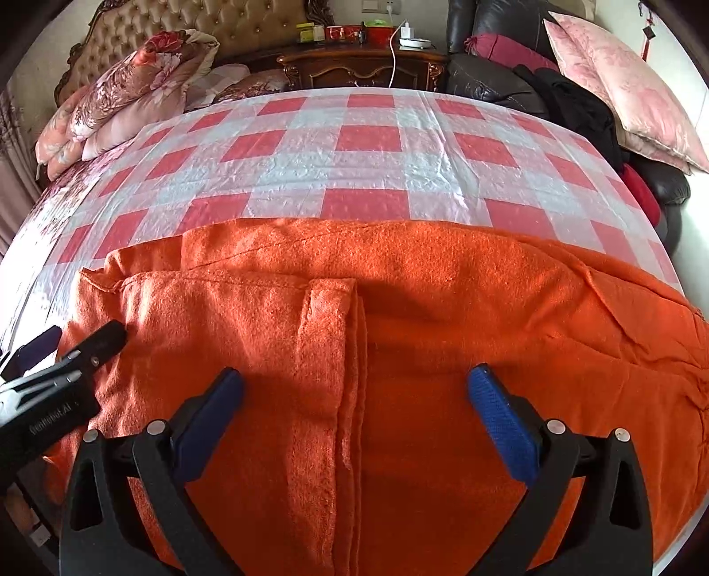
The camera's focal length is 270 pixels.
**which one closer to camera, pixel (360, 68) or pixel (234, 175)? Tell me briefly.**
Pixel (234, 175), it seems.

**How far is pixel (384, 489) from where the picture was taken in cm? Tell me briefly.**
Somewhere near 8.3 centimeters.

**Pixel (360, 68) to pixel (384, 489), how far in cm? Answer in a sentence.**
I get 97.9 centimeters.

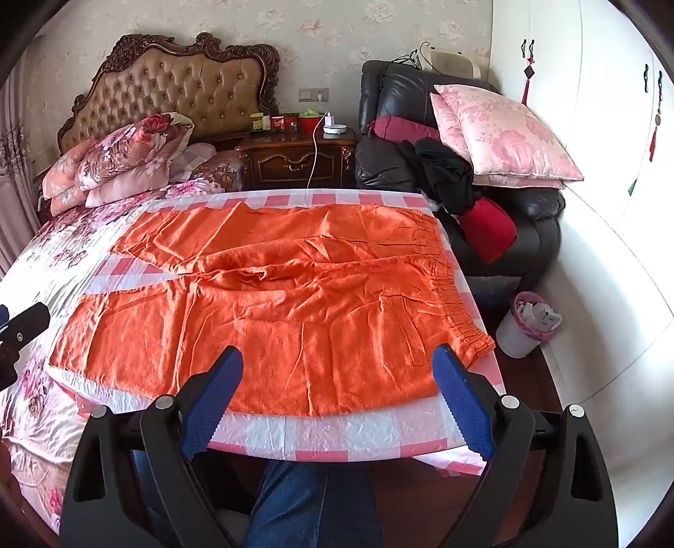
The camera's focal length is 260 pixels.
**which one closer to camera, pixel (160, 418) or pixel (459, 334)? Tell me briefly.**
Pixel (160, 418), it seems.

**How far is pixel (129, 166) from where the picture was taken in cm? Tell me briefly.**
Somewhere near 83.8 centimeters.

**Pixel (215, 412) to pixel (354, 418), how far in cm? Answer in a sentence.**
I get 21.4 centimeters.

